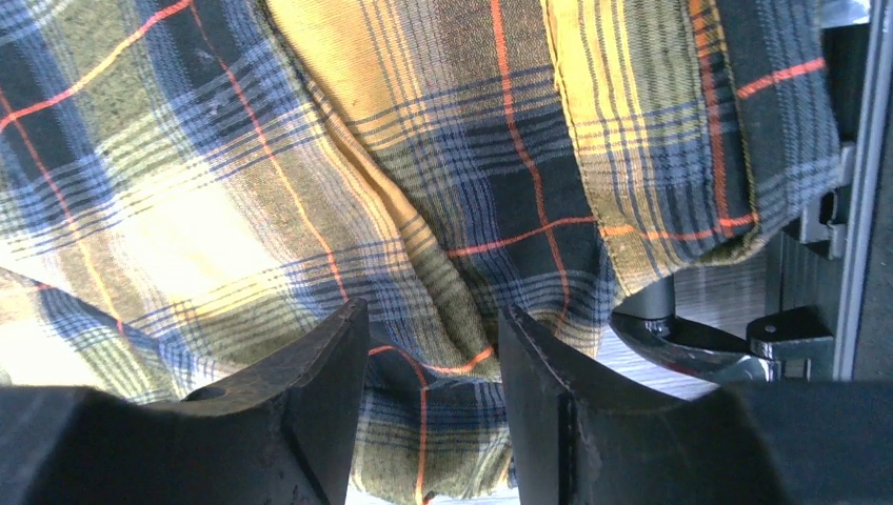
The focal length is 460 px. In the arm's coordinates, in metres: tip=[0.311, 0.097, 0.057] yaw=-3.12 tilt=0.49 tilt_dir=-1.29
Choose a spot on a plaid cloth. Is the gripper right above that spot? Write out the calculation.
Plaid cloth: pixel (444, 158)
Where the gripper would land: (431, 313)
Gap right in the picture ~ 0.004 m
Gap up in the picture ~ 0.050 m
Picture right, in the arm's axes = (cos(yaw), sin(yaw)) = (cos(-3.12), sin(-3.12)) = (-1.000, -0.022)
Picture up, in the arm's axes = (-sin(yaw), cos(yaw)) = (0.022, -1.000)
Move = gap right * picture right + gap up * picture up = 0.004 * (-1.000, -0.022) + 0.050 * (0.022, -1.000) = (-0.003, -0.050) m
New position = tip + move = (0.311, 0.097) + (-0.003, -0.050) = (0.308, 0.047) m
Distance to move = sqrt((-0.003)**2 + (-0.050)**2) = 0.050 m
Lined up (within 0.02 m)? 0.050 >= 0.02, so no
